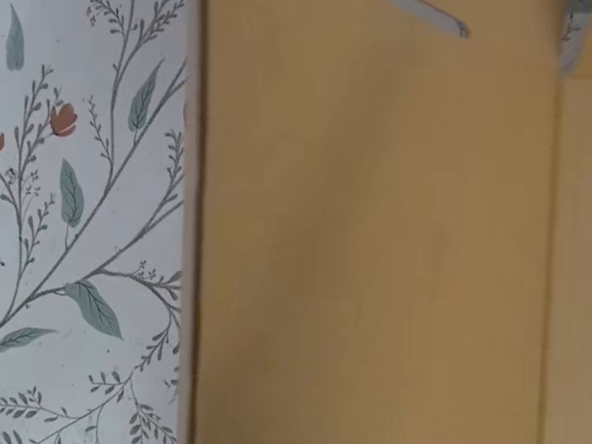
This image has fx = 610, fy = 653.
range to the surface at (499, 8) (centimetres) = 19
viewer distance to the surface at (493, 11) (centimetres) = 19
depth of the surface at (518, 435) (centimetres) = 20
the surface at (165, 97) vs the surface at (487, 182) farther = surface at (165, 97)
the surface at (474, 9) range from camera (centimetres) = 18
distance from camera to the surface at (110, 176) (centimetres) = 28
